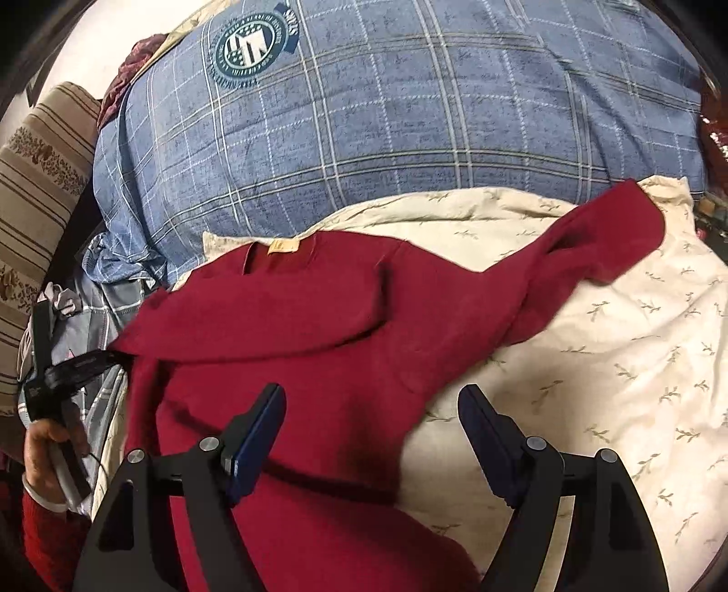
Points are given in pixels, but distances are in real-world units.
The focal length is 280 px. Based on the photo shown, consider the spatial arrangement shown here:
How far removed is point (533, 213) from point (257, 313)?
0.315 metres

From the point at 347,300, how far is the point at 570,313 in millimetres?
177

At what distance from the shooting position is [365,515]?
116mm

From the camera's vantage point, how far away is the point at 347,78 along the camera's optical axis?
0.243 meters

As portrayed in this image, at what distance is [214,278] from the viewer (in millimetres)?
307

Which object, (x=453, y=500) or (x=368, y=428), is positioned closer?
(x=453, y=500)

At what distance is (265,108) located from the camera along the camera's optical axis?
0.278 metres

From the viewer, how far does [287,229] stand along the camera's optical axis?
0.368m

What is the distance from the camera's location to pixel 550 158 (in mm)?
232

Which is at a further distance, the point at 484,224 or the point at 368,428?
the point at 484,224

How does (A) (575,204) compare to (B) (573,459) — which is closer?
(B) (573,459)

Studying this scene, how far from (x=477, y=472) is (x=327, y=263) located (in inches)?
9.16

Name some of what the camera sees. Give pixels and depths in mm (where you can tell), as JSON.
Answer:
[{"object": "cream sheet", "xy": [614, 355]}, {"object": "blue plaid pillow", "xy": [410, 114], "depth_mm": 254}]

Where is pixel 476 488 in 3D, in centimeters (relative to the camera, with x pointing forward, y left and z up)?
(12.3, -5.9, -9.7)

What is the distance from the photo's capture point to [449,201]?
293mm

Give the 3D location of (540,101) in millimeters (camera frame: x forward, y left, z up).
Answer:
(201, -191, 234)

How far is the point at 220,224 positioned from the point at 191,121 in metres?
0.184

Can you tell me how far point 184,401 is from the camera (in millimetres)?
209
